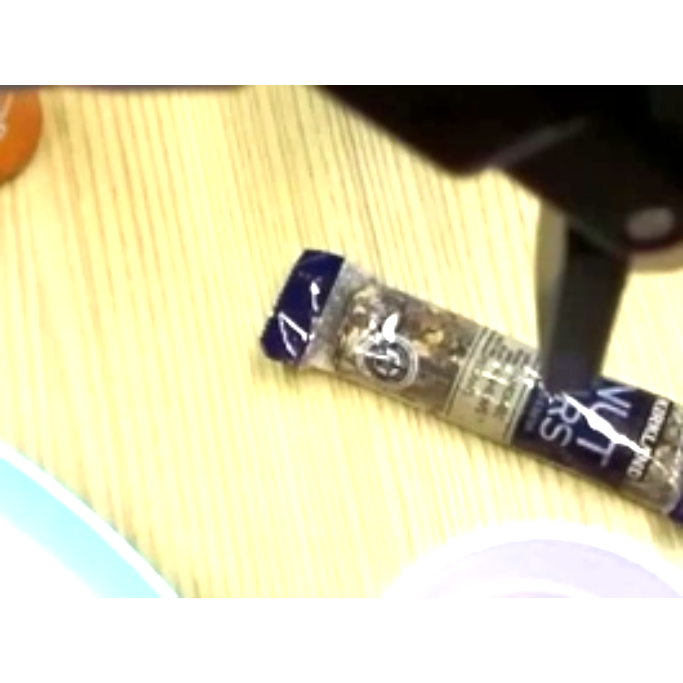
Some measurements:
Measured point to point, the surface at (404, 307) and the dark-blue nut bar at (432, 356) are 1.9 cm apart.
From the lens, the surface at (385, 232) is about 44.7 cm away.
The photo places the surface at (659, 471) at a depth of 39.1 cm.
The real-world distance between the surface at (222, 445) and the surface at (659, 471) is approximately 14.5 cm.
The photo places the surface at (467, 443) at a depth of 41.4 cm.
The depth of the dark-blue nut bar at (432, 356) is 40.5 cm.
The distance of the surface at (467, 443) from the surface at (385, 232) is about 8.5 cm.
